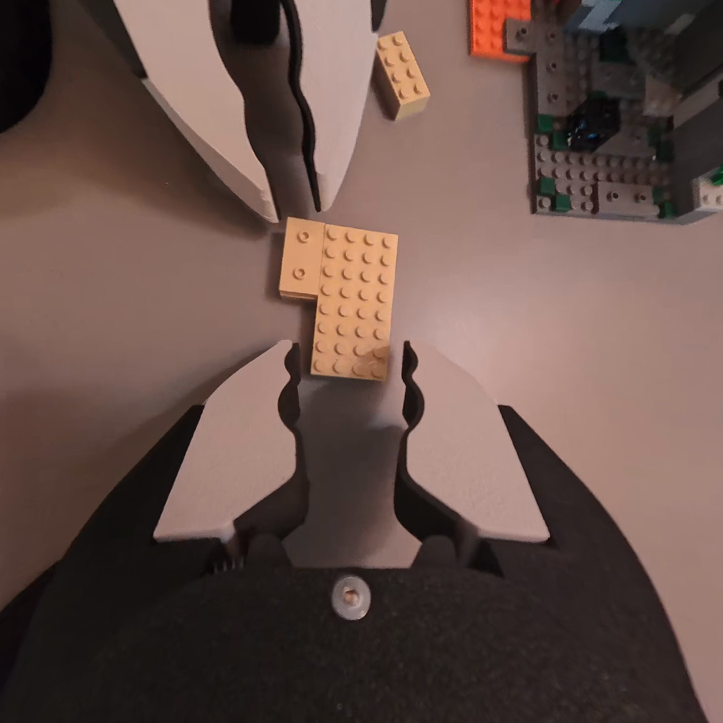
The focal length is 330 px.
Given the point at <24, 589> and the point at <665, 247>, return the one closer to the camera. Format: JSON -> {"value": "point at <24, 589>"}
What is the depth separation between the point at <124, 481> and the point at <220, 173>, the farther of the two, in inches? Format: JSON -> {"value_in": 1.8}
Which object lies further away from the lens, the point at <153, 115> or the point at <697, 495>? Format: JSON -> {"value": "point at <697, 495>"}
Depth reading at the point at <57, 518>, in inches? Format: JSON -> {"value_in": 5.1}
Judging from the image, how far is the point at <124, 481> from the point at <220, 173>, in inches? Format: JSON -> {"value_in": 4.1}
